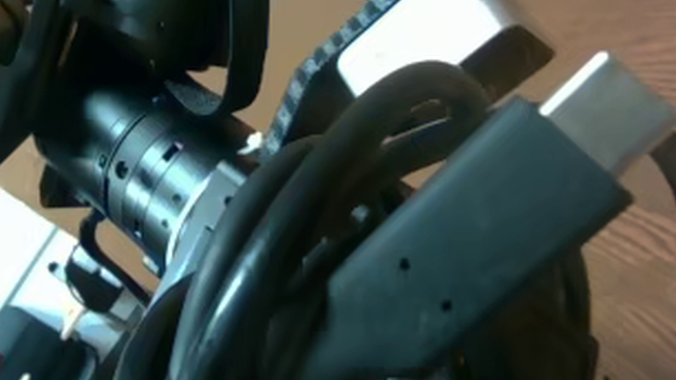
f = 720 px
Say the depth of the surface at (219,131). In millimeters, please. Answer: 232 mm, roughly.
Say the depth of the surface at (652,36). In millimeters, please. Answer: 605 mm, roughly.
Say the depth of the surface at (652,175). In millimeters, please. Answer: 502 mm, roughly.
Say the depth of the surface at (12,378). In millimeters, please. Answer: 2979 mm, roughly.
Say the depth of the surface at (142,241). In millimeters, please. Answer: 227 mm, roughly.
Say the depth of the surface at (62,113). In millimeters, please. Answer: 242 mm, roughly.
